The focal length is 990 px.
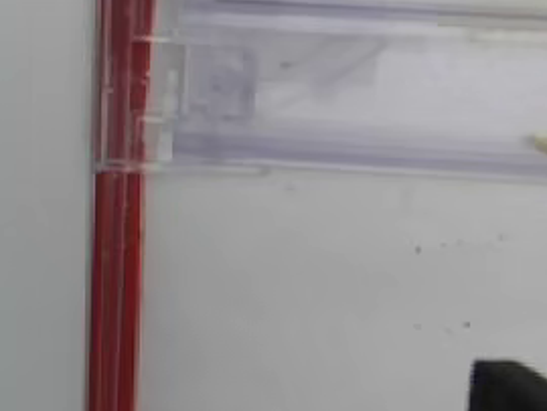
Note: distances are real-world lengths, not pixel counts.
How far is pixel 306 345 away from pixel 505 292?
44 millimetres

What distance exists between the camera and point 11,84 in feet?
0.656

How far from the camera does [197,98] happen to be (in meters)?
0.204

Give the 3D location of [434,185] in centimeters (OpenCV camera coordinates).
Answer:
(3.3, -0.4, 21.4)

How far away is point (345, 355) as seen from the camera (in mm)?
228

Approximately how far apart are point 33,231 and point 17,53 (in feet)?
0.130

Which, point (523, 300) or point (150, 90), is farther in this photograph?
point (523, 300)

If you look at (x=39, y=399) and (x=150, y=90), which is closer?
(x=150, y=90)

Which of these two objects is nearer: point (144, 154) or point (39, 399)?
point (144, 154)

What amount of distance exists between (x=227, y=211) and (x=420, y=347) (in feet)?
0.178

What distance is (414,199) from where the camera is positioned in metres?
0.215

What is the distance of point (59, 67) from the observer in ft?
0.654

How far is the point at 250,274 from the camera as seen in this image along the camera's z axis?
219 millimetres

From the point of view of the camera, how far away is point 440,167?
8.38 inches

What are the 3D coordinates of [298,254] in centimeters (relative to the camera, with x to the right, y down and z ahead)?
(0.5, 1.1, 21.8)

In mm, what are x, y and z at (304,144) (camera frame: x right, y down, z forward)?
(6, -13, 209)

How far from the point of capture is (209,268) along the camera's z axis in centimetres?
21.9

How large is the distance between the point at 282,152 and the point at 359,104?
0.061 ft

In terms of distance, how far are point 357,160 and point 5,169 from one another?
7.5cm

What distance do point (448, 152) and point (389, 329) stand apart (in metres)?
0.042

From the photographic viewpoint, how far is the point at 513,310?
22.6cm
